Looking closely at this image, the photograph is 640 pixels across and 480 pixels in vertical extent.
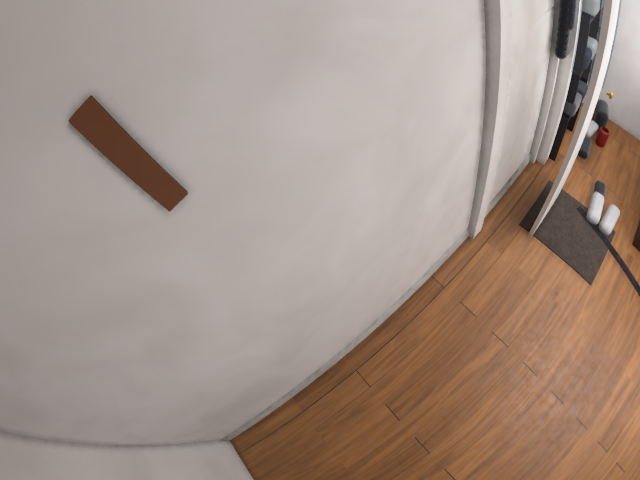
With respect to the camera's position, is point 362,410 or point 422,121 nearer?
point 422,121

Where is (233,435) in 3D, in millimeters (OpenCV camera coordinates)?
(-589, 1331, 1558)

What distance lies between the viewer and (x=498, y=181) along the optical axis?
62.72 inches

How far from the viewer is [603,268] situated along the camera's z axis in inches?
49.51

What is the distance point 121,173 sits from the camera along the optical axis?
37.8 centimetres

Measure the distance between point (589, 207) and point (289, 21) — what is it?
7.544 feet

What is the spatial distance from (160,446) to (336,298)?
127.9 cm

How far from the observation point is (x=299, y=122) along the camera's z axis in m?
0.533

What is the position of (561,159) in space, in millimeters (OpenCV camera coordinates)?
(2041, -680, 1727)

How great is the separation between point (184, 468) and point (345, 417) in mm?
1000

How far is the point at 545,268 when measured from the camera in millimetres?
1454

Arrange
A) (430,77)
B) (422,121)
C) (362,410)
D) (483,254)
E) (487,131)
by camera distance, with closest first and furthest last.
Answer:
(430,77) < (422,121) < (487,131) < (362,410) < (483,254)

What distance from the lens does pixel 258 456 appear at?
4.903ft

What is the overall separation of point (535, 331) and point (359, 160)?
60.89 inches

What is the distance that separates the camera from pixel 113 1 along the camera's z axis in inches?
8.27

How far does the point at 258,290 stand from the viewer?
0.786m

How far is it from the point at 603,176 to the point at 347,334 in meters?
2.475

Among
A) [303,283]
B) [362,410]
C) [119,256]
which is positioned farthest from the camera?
[362,410]

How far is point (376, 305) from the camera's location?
1.477m

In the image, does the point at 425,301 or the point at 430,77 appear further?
the point at 425,301

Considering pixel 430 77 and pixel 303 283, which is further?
pixel 303 283

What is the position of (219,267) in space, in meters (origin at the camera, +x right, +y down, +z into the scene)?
(-0.238, 0.065, 0.643)

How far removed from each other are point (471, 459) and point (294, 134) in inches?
70.77
